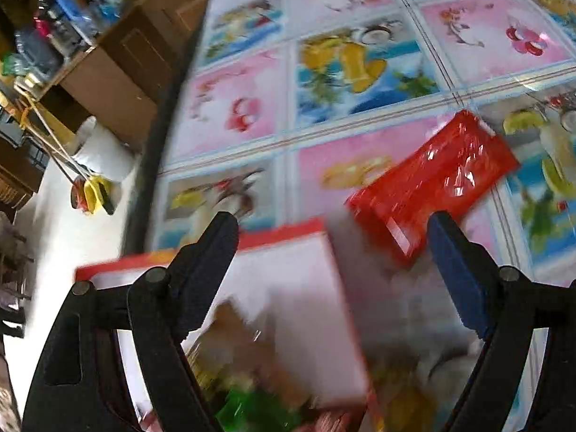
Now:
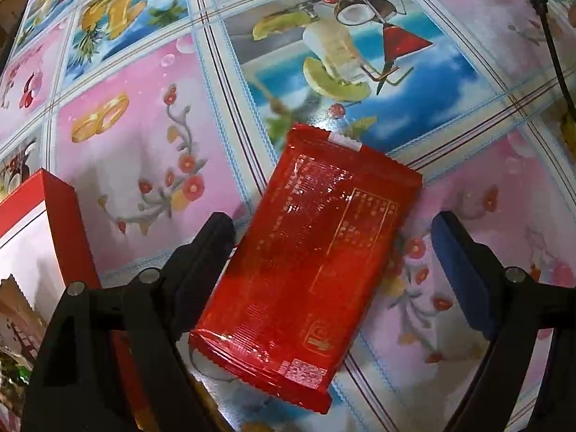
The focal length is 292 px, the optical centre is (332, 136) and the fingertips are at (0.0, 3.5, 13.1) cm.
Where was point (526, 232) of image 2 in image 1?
out of view
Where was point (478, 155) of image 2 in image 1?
out of view
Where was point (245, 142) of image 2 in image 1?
[504, 221]
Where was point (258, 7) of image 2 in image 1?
[504, 100]
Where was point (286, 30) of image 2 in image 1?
[527, 129]
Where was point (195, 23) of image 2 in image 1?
[450, 103]
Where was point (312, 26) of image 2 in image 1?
[545, 129]
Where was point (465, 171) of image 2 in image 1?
out of view
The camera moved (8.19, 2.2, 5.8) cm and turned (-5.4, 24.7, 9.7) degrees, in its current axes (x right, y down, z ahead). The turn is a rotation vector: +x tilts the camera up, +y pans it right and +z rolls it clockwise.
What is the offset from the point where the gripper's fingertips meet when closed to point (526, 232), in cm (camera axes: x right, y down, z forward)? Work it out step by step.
In image 1: out of view, so can't triangulate
Estimated depth ≈ 11.4 cm
Right of the camera ≈ 9.5 cm
Down from the camera ≈ 4.7 cm
Offset = (right, down, depth) − fingertips = (9.5, 4.7, 11.4) − (0.0, 3.5, 13.1) = (9.5, 1.2, -1.7) cm
Would the fingertips close on that exact spot? no
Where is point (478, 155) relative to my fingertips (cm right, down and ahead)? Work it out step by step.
In image 1: out of view, so can't triangulate
Estimated depth ≈ 13.3 cm
Right of the camera ≈ 7.4 cm
Down from the camera ≈ 1.0 cm
Offset = (right, down, depth) − fingertips = (7.4, 1.0, 13.3) − (0.0, 3.5, 13.1) = (7.4, -2.5, 0.2) cm
Would the fingertips close on that exact spot? no
